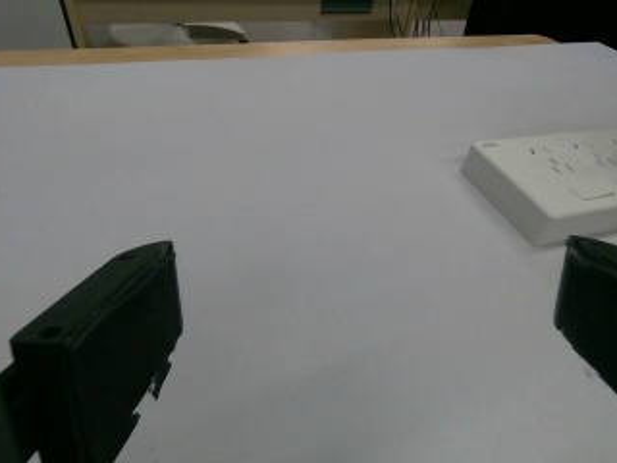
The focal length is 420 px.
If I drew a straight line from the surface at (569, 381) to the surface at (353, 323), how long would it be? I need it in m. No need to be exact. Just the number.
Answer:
0.10
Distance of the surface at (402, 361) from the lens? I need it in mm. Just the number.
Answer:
186
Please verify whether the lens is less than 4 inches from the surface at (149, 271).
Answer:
yes
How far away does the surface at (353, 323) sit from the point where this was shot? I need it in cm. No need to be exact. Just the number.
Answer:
20
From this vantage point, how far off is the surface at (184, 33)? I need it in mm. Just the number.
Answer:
1820
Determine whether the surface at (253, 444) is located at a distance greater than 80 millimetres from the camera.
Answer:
yes
